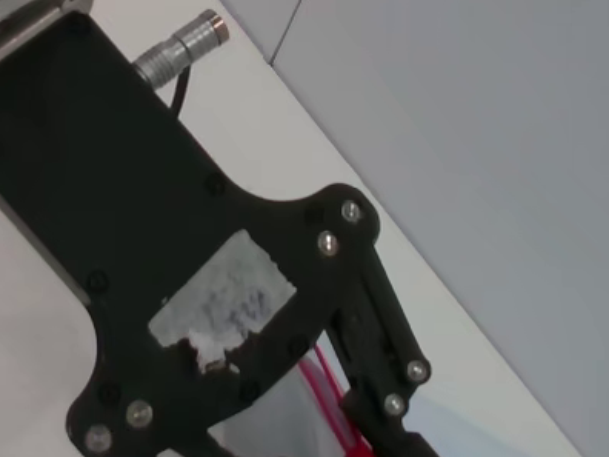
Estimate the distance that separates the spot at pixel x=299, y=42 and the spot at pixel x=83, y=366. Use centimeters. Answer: Approximately 31.2 centimetres.
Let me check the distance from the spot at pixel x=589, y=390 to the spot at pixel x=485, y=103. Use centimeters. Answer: About 15.7 centimetres, straight-line.
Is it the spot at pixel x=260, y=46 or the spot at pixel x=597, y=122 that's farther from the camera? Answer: My answer is the spot at pixel x=260, y=46.
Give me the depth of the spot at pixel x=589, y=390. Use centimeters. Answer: It's 46.9 centimetres away.
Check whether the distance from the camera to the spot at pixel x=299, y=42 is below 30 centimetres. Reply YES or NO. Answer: NO
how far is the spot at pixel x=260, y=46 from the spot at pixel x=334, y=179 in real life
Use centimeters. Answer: Straight line: 13.8 centimetres.
